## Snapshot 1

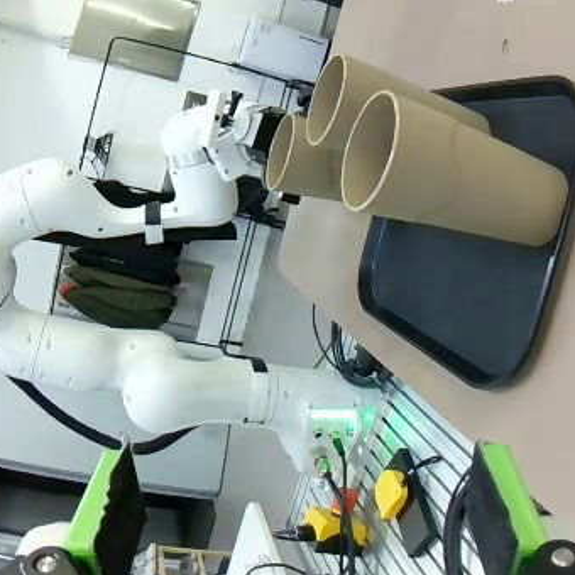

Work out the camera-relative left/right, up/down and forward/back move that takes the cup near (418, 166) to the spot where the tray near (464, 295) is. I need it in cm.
8.0 to the right / 8.6 down / 17.0 forward
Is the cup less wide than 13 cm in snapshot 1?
yes
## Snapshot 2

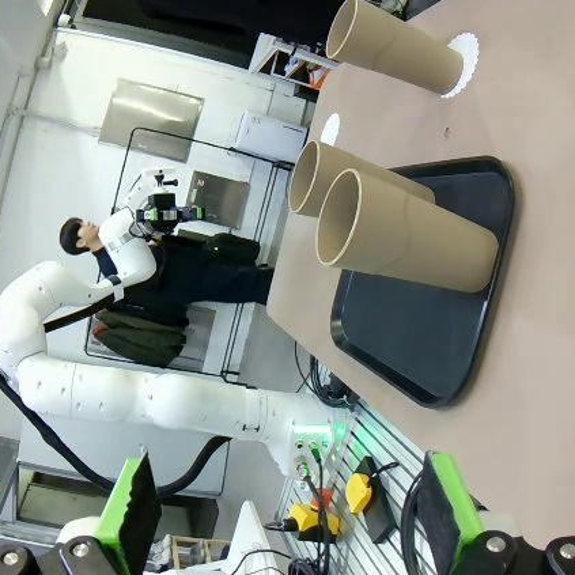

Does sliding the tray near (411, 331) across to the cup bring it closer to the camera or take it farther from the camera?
closer
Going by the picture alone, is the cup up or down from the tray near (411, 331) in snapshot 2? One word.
up
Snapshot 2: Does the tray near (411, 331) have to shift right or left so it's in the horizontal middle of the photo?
left
